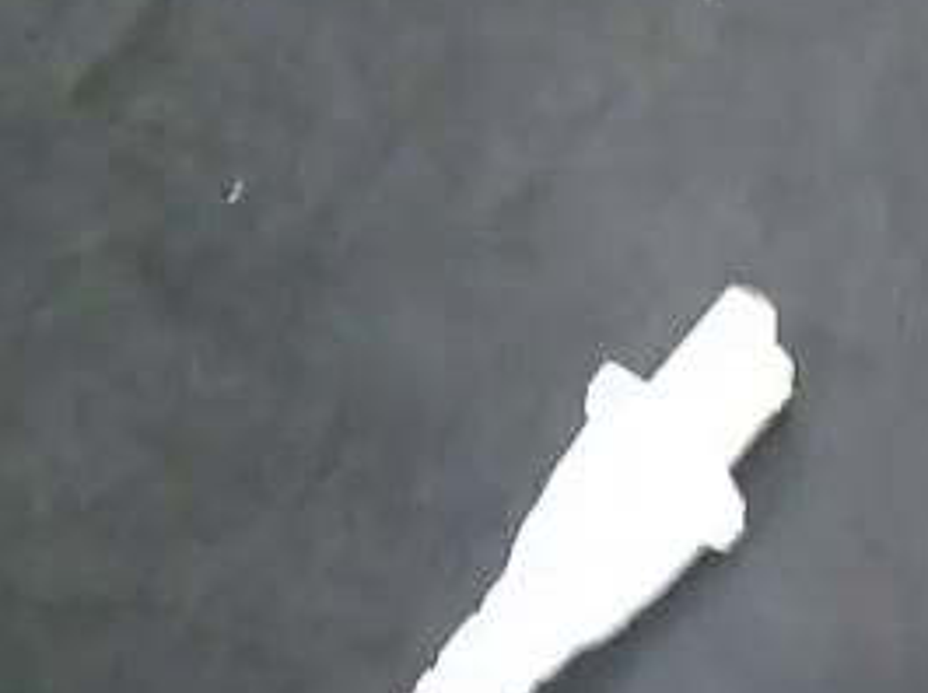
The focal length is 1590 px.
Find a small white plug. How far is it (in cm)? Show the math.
Location: (632, 516)
Edge pixels: (547, 484), (689, 566)
Span in the image = √((689 - 547)² + (566 - 484)²) = 164 px
Real span ≈ 1.8 cm
Distance = focal length · real span / span in the image = 1590 · 1.8 / 164 = 17.5 cm
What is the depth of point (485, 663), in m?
0.168
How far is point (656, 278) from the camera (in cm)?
17.2
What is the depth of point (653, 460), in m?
0.167
